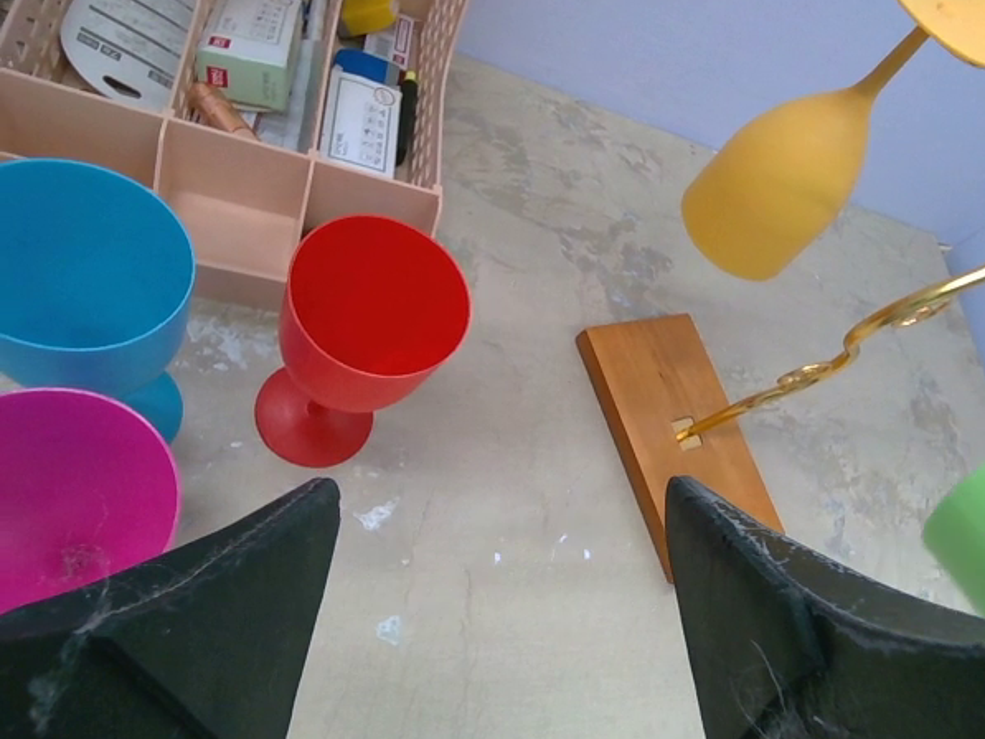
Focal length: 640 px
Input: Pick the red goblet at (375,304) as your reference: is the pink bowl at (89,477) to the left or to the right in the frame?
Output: left
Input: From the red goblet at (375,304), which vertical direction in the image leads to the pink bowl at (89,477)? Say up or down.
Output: down
